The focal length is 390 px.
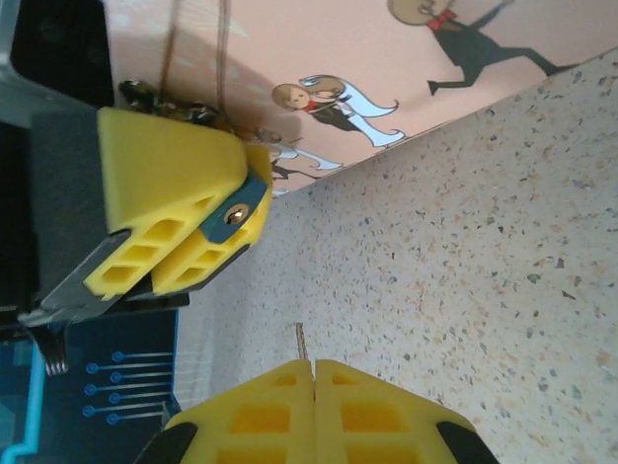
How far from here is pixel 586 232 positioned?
11.5 cm

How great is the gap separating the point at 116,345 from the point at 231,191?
0.706 m

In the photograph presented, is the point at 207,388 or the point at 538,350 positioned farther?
the point at 207,388

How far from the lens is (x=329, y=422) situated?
0.064m

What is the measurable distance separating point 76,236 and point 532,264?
0.140 meters

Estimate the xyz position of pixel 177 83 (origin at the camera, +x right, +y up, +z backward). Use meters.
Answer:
(-0.037, 0.041, -0.108)

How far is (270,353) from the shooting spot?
1.018 ft

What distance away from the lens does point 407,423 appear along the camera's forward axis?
0.064m

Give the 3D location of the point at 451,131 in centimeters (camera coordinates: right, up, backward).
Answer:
(6.1, 4.3, -16.6)

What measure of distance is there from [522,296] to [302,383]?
0.302 ft

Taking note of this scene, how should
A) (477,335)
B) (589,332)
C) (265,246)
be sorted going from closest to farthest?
1. (589,332)
2. (477,335)
3. (265,246)

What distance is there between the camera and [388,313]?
0.191 meters

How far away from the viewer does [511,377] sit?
5.18 inches

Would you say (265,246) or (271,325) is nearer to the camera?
(271,325)

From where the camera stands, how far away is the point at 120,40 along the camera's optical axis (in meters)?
0.094

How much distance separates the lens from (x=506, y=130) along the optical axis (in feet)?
0.467

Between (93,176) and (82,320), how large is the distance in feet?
0.173

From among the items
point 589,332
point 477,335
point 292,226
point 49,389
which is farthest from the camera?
point 49,389

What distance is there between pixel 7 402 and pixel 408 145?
748mm

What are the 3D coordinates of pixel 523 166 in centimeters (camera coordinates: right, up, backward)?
(7.5, 2.3, -13.5)

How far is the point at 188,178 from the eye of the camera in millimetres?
102

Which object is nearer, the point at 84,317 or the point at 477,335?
the point at 84,317

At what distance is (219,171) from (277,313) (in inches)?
8.51
